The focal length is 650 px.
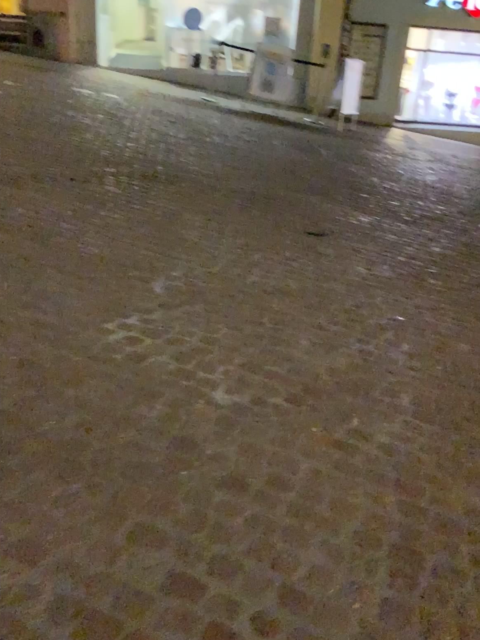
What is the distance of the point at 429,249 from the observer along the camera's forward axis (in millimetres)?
4877

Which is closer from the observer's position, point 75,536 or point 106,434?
point 75,536

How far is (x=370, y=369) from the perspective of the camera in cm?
281

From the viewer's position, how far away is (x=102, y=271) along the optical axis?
3356 mm

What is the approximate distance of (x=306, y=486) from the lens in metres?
2.00

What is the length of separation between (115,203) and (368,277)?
5.90 ft

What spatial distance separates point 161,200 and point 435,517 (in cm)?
339

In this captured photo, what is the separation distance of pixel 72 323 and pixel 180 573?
4.65 ft

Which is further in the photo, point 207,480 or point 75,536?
point 207,480

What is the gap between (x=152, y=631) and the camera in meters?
1.44

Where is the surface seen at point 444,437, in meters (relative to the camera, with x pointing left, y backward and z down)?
(-0.76, -2.39, 0.44)

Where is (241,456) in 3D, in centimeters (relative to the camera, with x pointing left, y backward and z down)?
(-1, -209, 44)

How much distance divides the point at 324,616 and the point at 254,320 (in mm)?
1710

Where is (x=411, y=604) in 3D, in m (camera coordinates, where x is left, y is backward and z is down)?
(-0.43, -1.63, 0.72)

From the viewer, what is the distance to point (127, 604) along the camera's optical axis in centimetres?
150

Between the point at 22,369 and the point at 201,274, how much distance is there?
1392 millimetres

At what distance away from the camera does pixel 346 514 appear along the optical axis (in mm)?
1909

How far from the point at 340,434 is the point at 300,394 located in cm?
28

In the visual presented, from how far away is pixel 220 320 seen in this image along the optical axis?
3030mm

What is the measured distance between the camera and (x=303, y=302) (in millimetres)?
3431
